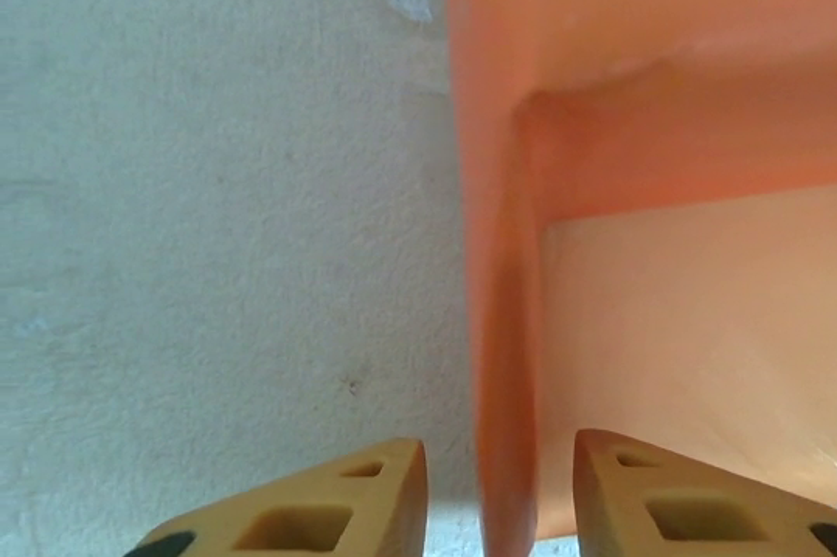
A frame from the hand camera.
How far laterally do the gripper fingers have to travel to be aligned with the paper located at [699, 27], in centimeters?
right: 3.6
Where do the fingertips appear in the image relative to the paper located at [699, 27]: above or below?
below
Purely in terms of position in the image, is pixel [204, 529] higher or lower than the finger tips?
lower
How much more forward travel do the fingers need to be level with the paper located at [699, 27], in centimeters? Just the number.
4.4
